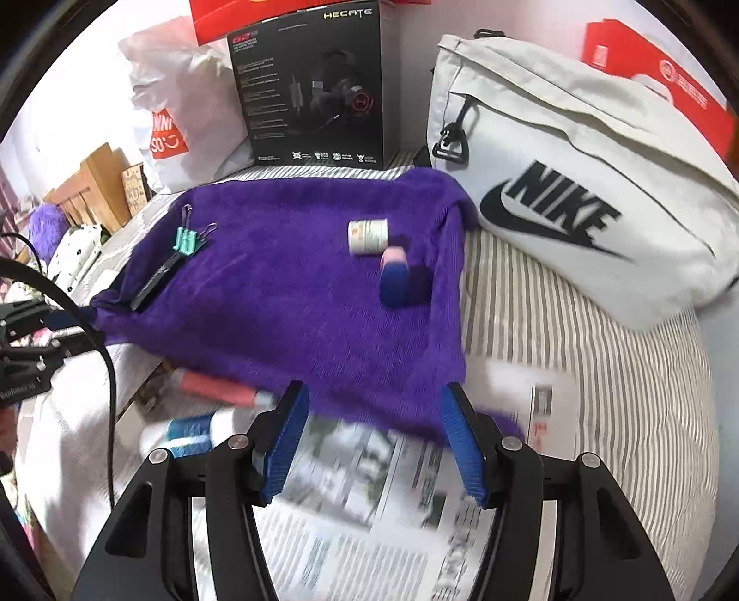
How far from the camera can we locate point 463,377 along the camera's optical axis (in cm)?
14.1

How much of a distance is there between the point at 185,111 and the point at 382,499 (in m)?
0.464

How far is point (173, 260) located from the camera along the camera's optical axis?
24.5 cm

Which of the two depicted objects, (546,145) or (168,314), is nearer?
(546,145)

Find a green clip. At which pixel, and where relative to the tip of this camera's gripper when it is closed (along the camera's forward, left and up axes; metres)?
[187,241], offset (0.127, 0.207, 0.117)

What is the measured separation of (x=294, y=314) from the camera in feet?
0.684

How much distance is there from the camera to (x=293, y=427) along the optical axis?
9.0 cm

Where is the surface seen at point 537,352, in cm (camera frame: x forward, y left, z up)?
(18.6, -12.1, -2.9)

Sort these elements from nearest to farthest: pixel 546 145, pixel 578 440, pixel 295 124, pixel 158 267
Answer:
pixel 578 440, pixel 546 145, pixel 158 267, pixel 295 124

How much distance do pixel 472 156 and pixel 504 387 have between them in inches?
7.56

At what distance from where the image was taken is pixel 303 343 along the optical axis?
0.194 meters

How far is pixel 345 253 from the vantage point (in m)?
0.244

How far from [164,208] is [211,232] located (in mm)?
192

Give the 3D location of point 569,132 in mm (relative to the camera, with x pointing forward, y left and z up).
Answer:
(150, -152, 143)

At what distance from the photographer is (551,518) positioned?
0.371 ft

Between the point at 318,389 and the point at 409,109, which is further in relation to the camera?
the point at 409,109

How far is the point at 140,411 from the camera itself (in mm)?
154

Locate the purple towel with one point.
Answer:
(287, 296)

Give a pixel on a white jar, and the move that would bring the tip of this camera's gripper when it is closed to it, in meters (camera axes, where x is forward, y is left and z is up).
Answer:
(368, 236), offset (0.093, 0.007, 0.099)

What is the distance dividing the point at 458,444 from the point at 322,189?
265 millimetres
